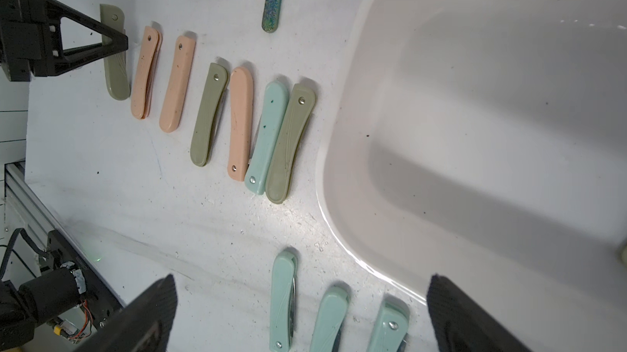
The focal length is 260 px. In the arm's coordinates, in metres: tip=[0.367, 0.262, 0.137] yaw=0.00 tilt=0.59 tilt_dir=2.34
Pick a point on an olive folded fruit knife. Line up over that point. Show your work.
Olive folded fruit knife: at (116, 75)
Going straight down, the gripper lands at: (346, 234)
Gap right in the image ~ -0.300 m
Gap up in the image ~ 0.116 m
Image right, in the arm's axes = (cos(yaw), sin(yaw)) = (cos(0.00), sin(0.00)) = (1.000, 0.000)
Image up, in the arm's axes = (-sin(yaw), cos(yaw)) = (0.000, 1.000)
Move = gap right * image right + gap up * image up = -0.300 * (1.000, 0.000) + 0.116 * (0.000, 1.000) = (-0.300, 0.116) m
Target = tip + move = (0.367, 0.262) + (-0.300, 0.116) = (0.067, 0.378) m
Length of the move = sqrt((-0.300)**2 + 0.116**2) = 0.322 m
Already lined up (within 0.02 m)? 0.322 >= 0.02, so no
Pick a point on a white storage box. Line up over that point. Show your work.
White storage box: at (500, 75)
Going straight down, the gripper lands at: (346, 234)
Gap right in the image ~ 0.081 m
Gap up in the image ~ 0.089 m
Image right, in the arm's axes = (cos(yaw), sin(yaw)) = (cos(0.00), sin(0.00)) = (1.000, 0.000)
Image up, in the arm's axes = (-sin(yaw), cos(yaw)) = (0.000, 1.000)
Move = gap right * image right + gap up * image up = 0.081 * (1.000, 0.000) + 0.089 * (0.000, 1.000) = (0.081, 0.089) m
Target = tip + move = (0.367, 0.262) + (0.081, 0.089) = (0.448, 0.351) m
Length of the move = sqrt(0.081**2 + 0.089**2) = 0.120 m
Already lined up (within 0.02 m)? 0.120 >= 0.02, so no
